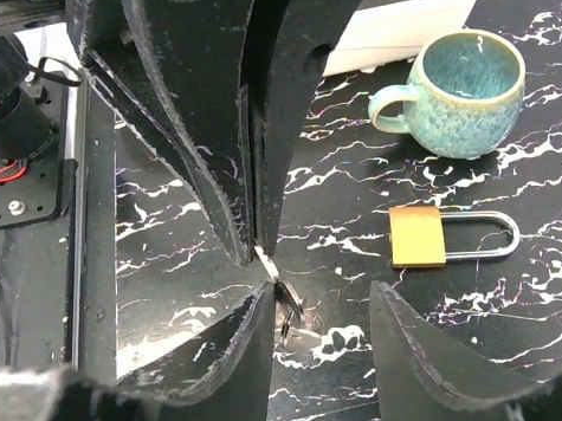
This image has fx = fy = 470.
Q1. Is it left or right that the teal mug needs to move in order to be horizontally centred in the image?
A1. left

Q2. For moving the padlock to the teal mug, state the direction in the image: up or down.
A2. up

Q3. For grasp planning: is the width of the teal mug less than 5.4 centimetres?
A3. no

